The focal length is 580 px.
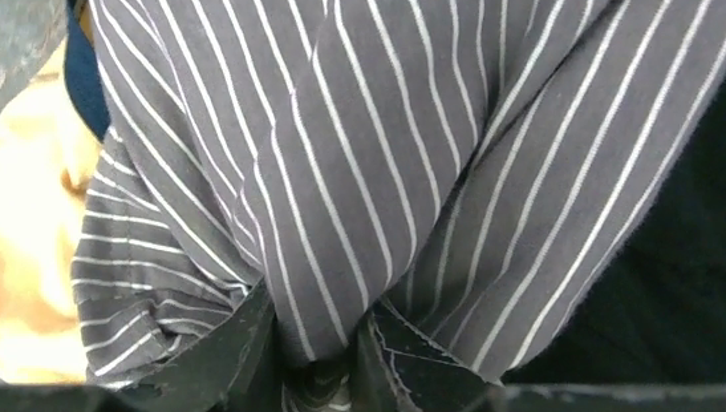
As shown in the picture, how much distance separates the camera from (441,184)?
4.58 inches

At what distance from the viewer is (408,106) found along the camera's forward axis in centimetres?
11.0

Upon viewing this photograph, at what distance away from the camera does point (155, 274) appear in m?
0.145

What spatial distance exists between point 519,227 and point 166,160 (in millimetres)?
82

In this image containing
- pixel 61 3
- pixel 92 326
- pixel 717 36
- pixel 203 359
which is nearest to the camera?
pixel 203 359

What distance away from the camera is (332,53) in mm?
108

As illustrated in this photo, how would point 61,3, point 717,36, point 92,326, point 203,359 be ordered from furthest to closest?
point 61,3 → point 92,326 → point 717,36 → point 203,359

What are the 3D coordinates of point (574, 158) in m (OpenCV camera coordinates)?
(0.042, -0.009, 0.117)

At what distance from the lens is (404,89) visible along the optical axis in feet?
0.359

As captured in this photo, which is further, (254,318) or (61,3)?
(61,3)

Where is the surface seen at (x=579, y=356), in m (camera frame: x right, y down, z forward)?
(0.058, 0.041, 0.158)

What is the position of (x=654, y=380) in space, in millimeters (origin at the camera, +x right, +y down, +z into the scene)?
(77, 46, 156)

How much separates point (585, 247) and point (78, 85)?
13.0cm

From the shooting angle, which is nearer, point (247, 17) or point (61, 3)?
point (247, 17)

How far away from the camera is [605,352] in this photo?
15.8cm

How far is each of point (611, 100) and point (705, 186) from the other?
56 mm

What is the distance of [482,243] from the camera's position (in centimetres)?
12.2

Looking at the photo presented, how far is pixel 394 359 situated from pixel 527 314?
4.8 centimetres

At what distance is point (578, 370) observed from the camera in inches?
6.24

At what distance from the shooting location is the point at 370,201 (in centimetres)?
11.2

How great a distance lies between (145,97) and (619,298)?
0.131 meters

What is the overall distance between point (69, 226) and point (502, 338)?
11.5 centimetres
